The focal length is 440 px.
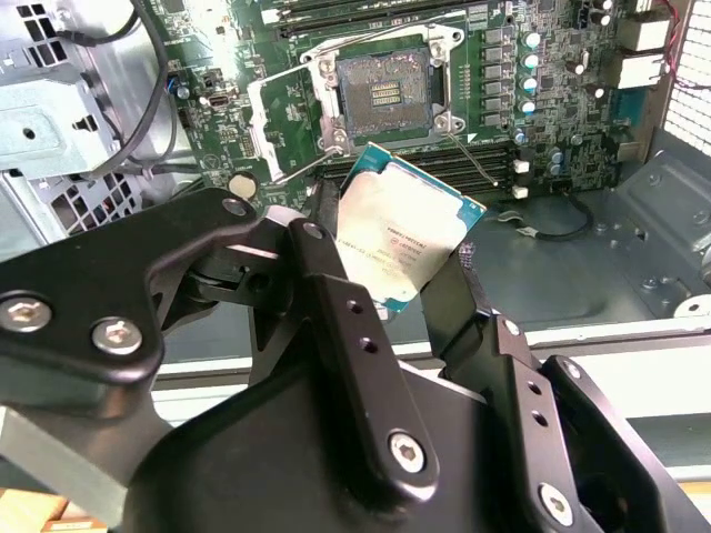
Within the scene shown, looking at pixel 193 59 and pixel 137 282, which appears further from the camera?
pixel 193 59

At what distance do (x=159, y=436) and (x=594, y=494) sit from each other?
0.086 meters

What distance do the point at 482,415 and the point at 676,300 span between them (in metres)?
0.174

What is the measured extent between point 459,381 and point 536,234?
20.7 cm

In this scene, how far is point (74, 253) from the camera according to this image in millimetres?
71

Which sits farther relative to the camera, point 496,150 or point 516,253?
point 496,150

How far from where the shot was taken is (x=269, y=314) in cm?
11.0

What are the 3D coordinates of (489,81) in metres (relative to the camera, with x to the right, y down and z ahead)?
(0.087, -0.118, 0.283)

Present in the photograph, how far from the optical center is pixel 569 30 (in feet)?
0.874

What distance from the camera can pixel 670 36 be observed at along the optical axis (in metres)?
0.242

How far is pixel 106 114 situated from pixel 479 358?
1.034 feet

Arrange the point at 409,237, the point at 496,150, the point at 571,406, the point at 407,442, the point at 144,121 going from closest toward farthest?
the point at 407,442
the point at 571,406
the point at 409,237
the point at 144,121
the point at 496,150

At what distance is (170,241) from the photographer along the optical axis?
0.275 feet

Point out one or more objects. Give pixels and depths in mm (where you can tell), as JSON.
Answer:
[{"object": "cpu cover", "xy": [258, 127]}, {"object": "circuit board", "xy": [556, 100], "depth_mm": 290}]

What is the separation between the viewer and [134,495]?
2.07 inches

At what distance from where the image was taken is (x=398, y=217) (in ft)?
0.467

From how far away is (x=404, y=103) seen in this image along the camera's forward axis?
0.958ft

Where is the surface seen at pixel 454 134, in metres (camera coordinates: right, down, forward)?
(0.070, -0.090, 0.305)
